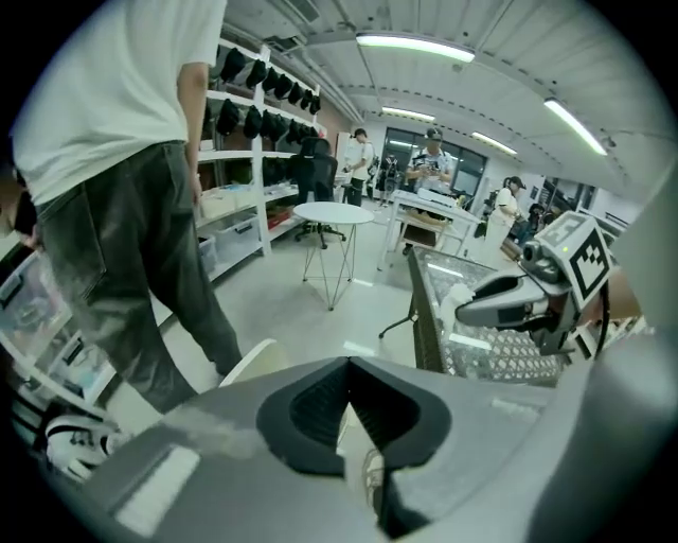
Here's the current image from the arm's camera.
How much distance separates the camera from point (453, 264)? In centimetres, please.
Maybe 61.0 centimetres.
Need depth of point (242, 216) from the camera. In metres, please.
The depth is 1.187 metres.
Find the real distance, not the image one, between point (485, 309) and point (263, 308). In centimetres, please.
~121.3 centimetres
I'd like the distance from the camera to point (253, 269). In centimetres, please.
Close to 140.3 centimetres.
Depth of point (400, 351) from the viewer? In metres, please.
Depth: 0.960 metres.
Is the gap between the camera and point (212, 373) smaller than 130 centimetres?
yes
